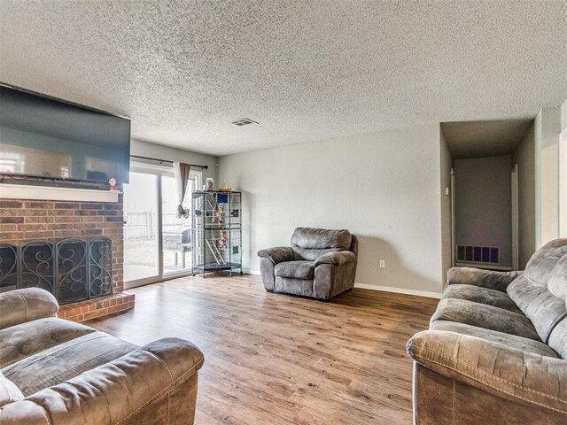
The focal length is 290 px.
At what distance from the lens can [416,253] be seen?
13.0ft

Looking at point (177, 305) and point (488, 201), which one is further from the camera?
point (488, 201)

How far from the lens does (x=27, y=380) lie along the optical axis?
1224 mm

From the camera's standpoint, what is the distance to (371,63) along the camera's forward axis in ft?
7.48

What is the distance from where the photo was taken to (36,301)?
6.01 ft

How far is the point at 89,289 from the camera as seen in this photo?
3357 mm

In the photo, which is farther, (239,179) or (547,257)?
(239,179)

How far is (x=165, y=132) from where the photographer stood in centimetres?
422

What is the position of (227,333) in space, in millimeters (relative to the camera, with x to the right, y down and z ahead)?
(-533, 1146, 2703)

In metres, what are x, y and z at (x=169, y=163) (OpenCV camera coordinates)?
(-2.02, -0.87, 5.07)

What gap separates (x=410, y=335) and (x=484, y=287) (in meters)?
0.75

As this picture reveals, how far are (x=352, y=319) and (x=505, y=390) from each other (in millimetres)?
2120

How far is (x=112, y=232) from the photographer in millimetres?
3641

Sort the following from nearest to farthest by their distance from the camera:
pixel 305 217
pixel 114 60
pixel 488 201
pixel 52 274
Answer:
pixel 114 60 → pixel 52 274 → pixel 305 217 → pixel 488 201

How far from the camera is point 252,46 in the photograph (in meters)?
2.05

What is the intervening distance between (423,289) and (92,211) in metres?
4.37

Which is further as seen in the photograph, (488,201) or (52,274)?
(488,201)

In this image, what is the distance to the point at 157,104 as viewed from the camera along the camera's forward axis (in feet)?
10.3

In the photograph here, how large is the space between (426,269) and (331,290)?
1.38 m

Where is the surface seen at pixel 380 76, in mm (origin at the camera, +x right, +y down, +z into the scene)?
(852, -1194, 2506)

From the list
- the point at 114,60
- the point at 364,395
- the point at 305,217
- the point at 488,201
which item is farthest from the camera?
the point at 488,201

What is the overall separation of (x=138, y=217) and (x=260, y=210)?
6.83 feet

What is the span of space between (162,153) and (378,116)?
11.8ft
